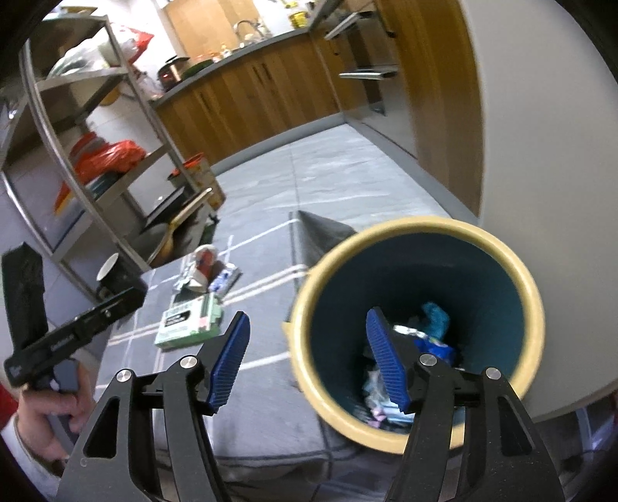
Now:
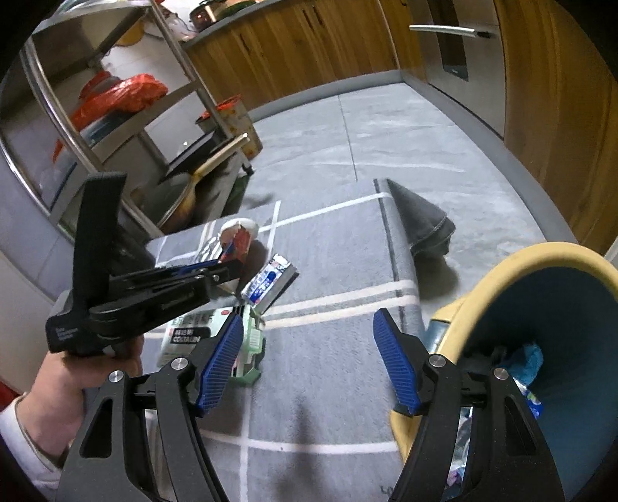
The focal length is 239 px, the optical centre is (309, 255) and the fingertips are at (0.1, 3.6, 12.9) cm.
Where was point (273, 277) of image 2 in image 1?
[227, 275]
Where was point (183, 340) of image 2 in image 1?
[173, 322]
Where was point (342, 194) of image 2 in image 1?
[269, 224]
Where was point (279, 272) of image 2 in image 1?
[230, 272]
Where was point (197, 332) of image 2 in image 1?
[183, 314]
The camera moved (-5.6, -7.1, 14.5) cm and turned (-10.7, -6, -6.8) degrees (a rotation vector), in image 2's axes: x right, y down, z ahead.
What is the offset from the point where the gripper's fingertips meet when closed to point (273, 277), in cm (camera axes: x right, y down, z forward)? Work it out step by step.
Same point in image 1: (227, 275)
Lens distortion: small
Without the rotation = (227, 275) rotated by (10.7, 6, 6.8) degrees = (255, 222)
Disparity in y = 222 − 277 = -55 px
Pixels from centre = 222 − 255 = -33 px
Depth = (focal length × move down − pixels from centre × move ahead) ÷ disparity = (239 × (-7.1) − (-33) × 14.5) ÷ (-55) = (-1696.9 − (-478.5)) ÷ (-55) = -1218.4 ÷ (-55) = 22.2 cm
Right of the camera = (x − centre x) × depth ÷ focal length = (273 − 309) × 22.2 ÷ 239 = -3.3 cm
Down from the camera = (y − centre y) × depth ÷ focal length = (277 − 255) × 22.2 ÷ 239 = 2.0 cm
Offset = (right, down, depth) − fingertips = (-3.3, 2.0, 22.2) − (0.1, 3.6, 12.9) = (-3.4, -1.6, 9.3) cm
Between the fingers? no
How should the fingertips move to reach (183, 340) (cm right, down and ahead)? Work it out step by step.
Same point in image 1: (173, 322)
Lens distortion: noticeable, but triangulation still works here
Without the rotation = (173, 322) rotated by (10.7, 6, 6.8) degrees = (204, 260)
Disparity in y = 260 − 340 = -80 px
Pixels from centre = 260 − 255 = 5 px
Depth = (focal length × move down − pixels from centre × move ahead) ÷ disparity = (239 × (-7.1) − 5 × 14.5) ÷ (-80) = (-1696.9 − 72.5) ÷ (-80) = -1769.4 ÷ (-80) = 22.1 cm
Right of the camera ≈ -13.7 cm
Down from the camera ≈ 9.2 cm
Offset = (right, down, depth) − fingertips = (-13.7, 9.2, 22.1) − (0.1, 3.6, 12.9) = (-13.8, 5.6, 9.2) cm
Between the fingers? no
